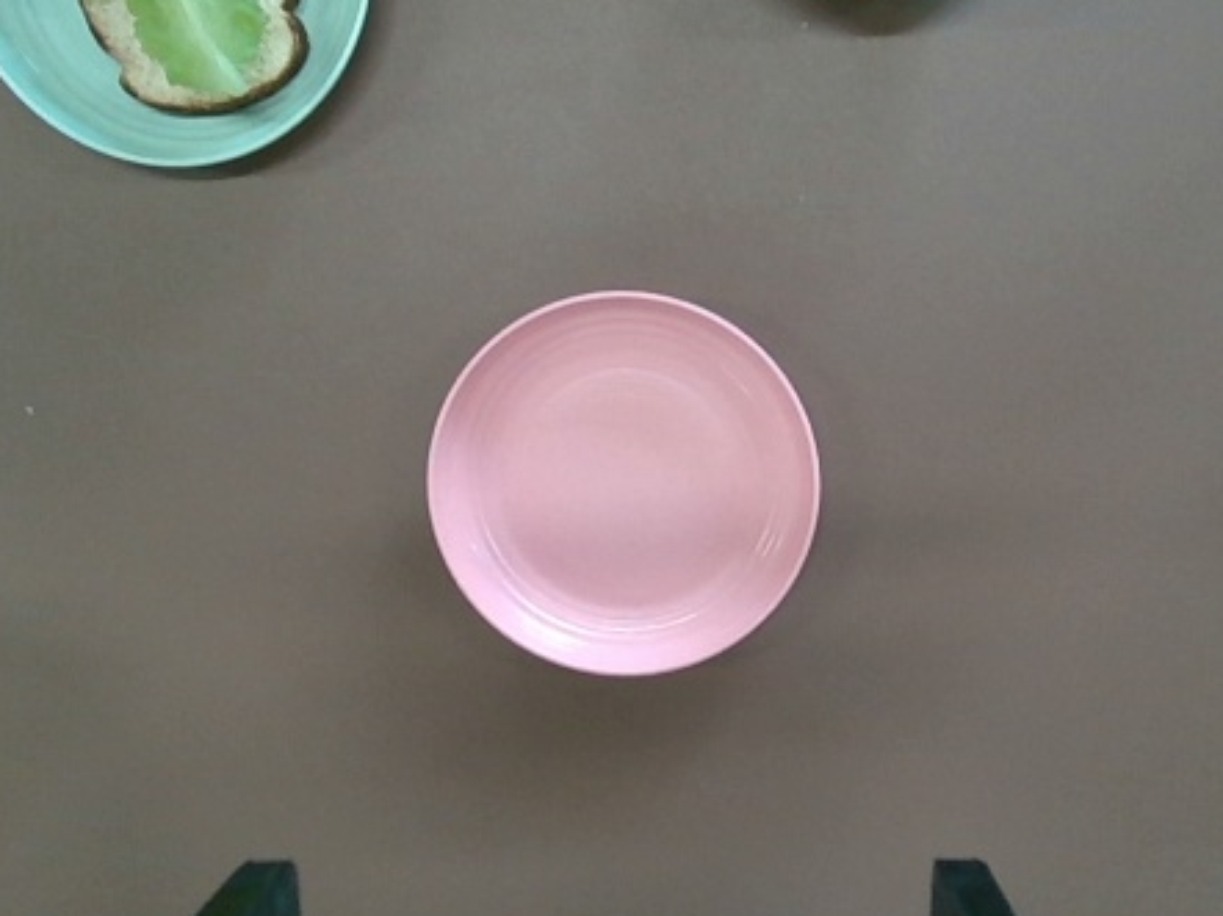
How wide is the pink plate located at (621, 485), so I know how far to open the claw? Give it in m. 0.198
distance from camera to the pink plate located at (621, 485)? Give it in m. 0.561
